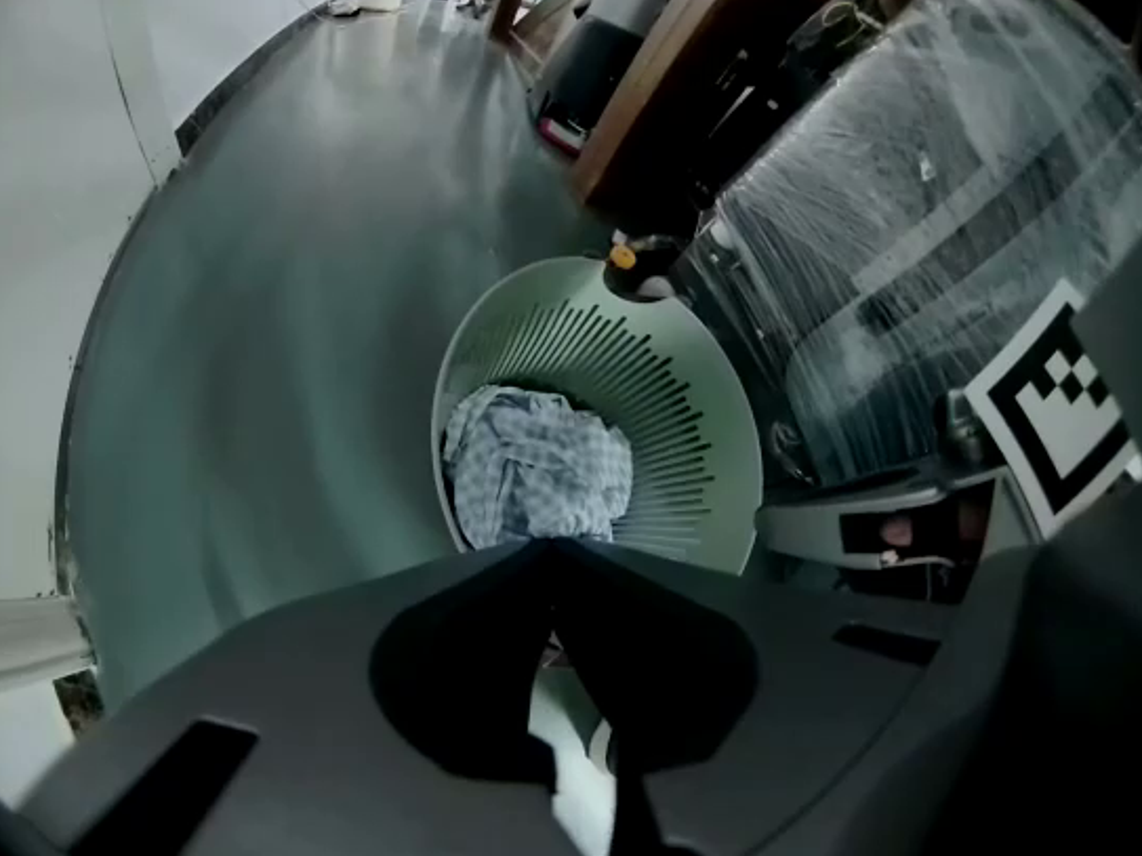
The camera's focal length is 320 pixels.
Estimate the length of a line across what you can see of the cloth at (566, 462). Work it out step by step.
Actual size ≈ 26.7 cm
Opposite edges: (445, 470), (632, 458)
Apparent size = √((632 - 445)² + (470 - 458)²) = 187 px
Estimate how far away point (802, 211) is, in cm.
37.6
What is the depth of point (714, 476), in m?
0.340
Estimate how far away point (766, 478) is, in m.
0.522
